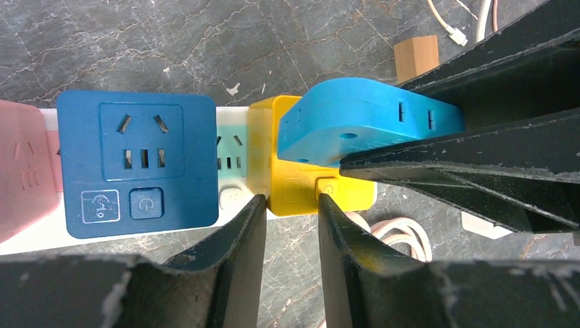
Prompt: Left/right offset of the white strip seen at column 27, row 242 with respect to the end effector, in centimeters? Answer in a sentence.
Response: Lining my fingers up with the white strip seen at column 27, row 242 takes a sideways move of 14.1 cm to the left.

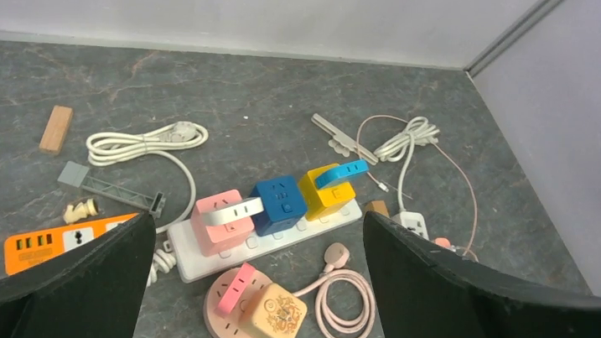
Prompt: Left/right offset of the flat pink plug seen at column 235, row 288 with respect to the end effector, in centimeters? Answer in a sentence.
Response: Lining my fingers up with the flat pink plug seen at column 235, row 288 takes a sideways move of 2.9 cm to the left.

